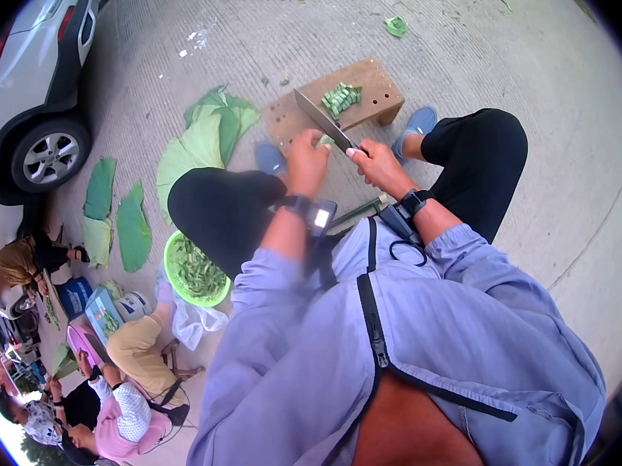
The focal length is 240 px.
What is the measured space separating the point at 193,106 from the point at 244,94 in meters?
0.242

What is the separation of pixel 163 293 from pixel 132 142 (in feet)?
2.530

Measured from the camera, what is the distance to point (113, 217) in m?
0.978

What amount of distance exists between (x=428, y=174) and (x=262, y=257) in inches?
26.58

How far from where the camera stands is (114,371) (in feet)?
2.051

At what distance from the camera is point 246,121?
2.630 feet

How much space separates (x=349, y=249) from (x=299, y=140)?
22.1 cm

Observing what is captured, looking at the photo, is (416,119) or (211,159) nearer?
(416,119)

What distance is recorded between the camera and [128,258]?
0.985m

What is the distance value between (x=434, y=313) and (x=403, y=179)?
0.276 m

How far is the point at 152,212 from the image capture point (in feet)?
3.102

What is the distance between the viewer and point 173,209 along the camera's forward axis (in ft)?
1.308

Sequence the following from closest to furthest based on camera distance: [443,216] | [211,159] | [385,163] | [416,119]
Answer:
[443,216] → [385,163] → [416,119] → [211,159]

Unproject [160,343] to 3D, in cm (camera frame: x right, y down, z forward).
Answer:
(-82.9, 60.7, 102.5)

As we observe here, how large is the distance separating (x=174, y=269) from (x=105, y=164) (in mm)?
790

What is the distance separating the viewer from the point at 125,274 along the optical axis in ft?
3.326

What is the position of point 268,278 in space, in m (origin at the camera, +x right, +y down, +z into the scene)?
(-0.064, 0.068, 0.348)

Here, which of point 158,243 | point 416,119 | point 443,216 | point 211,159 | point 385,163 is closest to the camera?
point 443,216

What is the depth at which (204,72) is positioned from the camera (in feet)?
2.583

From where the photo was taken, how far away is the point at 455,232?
1.127ft

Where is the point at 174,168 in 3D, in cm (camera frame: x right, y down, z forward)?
(-58.0, -28.0, 87.6)

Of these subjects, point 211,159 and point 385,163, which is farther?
point 211,159

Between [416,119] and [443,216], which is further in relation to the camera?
[416,119]
